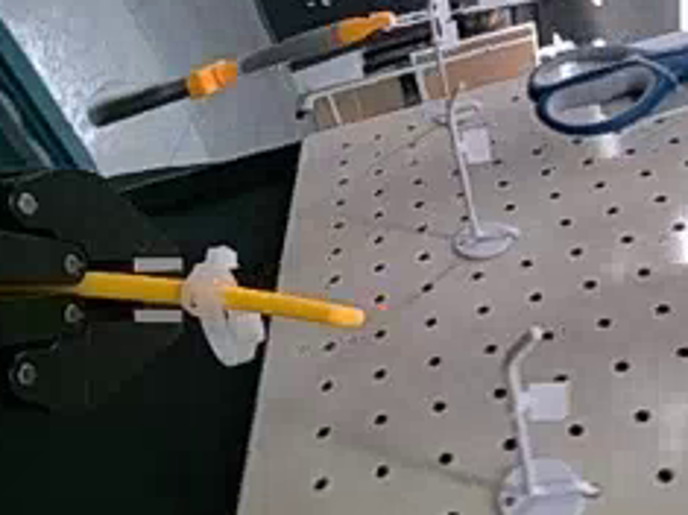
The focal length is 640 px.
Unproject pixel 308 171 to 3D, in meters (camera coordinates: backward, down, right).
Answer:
(-0.521, -0.069, -0.026)

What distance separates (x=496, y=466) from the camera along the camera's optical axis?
0.258 meters

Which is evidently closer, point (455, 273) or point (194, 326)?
point (455, 273)

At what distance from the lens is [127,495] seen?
34.4 centimetres

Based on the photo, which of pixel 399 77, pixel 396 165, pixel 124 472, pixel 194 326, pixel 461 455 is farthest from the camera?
pixel 399 77

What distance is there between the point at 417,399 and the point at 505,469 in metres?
0.060

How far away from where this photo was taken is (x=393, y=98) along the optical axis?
4.310m

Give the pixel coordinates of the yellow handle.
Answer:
(124,294)

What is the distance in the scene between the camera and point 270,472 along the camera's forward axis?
29.9cm

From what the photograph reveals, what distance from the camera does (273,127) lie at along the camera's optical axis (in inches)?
169.81

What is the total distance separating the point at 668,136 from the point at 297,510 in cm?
32.7

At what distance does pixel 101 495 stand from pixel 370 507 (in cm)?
16.4

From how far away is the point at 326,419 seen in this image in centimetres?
31.2

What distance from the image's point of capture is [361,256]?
16.03 inches

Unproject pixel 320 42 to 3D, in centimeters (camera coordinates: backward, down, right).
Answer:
(-47.9, -15.7, -1.5)

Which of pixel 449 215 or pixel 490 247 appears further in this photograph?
pixel 449 215

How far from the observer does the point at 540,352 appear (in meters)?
0.297

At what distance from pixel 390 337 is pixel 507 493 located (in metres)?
0.116
